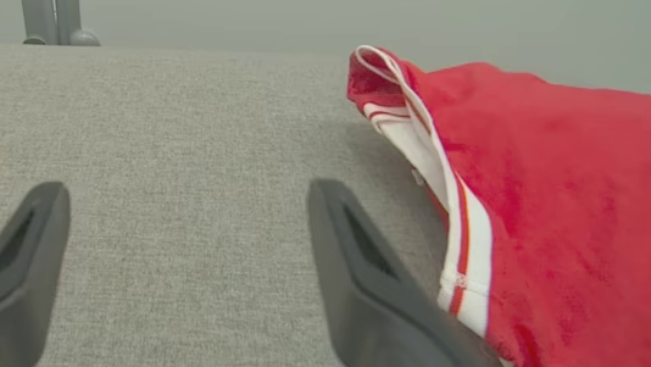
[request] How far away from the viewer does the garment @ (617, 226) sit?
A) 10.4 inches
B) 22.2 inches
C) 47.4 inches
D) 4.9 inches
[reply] A
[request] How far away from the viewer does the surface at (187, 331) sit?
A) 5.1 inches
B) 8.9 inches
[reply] B
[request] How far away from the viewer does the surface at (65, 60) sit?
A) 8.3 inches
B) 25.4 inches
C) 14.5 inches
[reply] C
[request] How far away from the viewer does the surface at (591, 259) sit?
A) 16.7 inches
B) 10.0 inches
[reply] B
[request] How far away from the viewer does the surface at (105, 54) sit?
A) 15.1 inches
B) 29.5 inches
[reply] A
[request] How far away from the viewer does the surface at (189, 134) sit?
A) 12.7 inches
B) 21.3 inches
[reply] A
